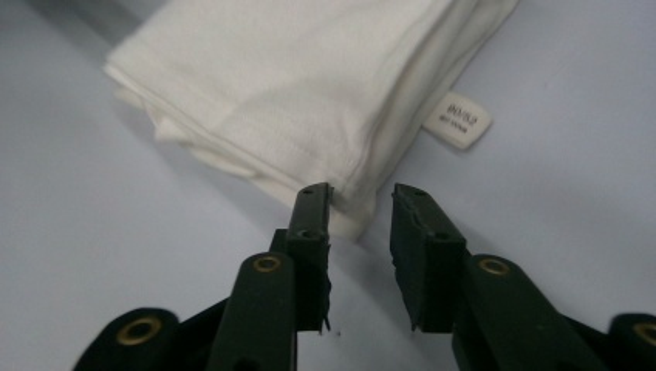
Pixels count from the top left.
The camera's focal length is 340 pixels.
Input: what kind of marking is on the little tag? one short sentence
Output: it has small dark printed text on it.
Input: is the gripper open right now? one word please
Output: yes
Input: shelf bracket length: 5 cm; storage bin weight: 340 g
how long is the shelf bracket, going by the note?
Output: 5 cm long
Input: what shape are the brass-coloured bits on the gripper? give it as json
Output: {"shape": "ring"}
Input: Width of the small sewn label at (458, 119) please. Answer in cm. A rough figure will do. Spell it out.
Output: Two centimetres.
